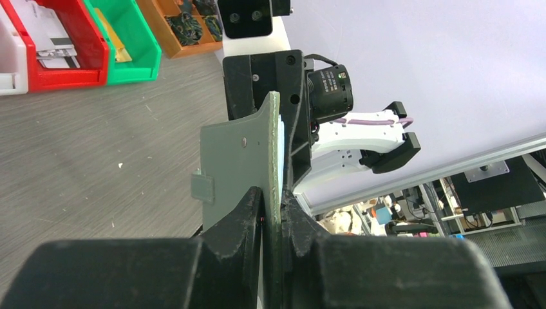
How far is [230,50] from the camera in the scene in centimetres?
23.4

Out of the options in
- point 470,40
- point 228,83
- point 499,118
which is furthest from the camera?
point 499,118

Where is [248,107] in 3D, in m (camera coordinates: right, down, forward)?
(-0.019, -0.037, 0.213)

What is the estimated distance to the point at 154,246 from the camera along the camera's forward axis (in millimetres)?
33

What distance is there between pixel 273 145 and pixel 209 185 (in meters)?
0.08

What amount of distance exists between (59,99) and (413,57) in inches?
32.14

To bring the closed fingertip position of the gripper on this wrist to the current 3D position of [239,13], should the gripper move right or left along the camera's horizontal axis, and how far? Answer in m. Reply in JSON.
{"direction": "left", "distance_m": 0.023}

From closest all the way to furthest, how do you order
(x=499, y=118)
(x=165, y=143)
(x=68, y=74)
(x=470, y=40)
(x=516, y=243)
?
(x=68, y=74), (x=165, y=143), (x=470, y=40), (x=499, y=118), (x=516, y=243)

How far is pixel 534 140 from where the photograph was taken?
2.423 feet

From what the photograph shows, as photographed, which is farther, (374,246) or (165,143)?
(165,143)

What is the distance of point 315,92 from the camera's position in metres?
0.30

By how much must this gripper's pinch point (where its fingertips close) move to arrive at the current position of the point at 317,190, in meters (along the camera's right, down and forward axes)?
(0.166, 0.110, 0.880)

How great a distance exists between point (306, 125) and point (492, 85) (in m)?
0.76

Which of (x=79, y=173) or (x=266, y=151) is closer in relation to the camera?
(x=266, y=151)

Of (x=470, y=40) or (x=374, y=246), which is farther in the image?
(x=470, y=40)

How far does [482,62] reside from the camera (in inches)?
28.16

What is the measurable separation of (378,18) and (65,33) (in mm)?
717

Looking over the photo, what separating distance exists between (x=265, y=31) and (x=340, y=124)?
221 millimetres

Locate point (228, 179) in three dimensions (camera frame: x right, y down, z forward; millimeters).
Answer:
(-26, 14, 165)

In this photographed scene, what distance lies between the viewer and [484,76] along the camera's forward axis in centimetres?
72.6

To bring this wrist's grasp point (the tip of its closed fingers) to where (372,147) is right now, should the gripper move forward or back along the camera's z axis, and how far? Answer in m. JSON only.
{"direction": "forward", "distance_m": 0.312}

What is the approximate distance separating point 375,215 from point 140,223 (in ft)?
4.59

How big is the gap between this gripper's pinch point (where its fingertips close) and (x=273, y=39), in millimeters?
142

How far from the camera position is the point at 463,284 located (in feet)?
0.10

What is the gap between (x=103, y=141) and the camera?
0.48 metres

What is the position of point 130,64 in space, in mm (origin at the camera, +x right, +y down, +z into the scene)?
(-300, -193, 582)

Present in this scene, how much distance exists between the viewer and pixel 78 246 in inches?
1.31
